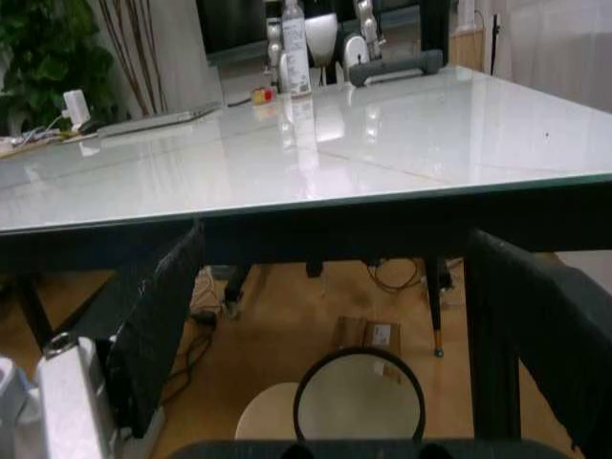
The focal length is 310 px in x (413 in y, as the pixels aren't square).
Tell which is farther away: the point at (115, 236) or the point at (418, 412).
=> point at (418, 412)
Give me the range from the camera to the point at (545, 81). Answer in cm. Number only.
=> 133.1
Can you tell how far the point at (398, 141) is from the camera, in cm? Number only.
=> 31.6
Now determine: the point at (157, 69) or the point at (173, 141), which is farther from the camera?
=> point at (157, 69)
Estimate the camera's range to the point at (360, 423). Answer in cm. Number only.
=> 64.6
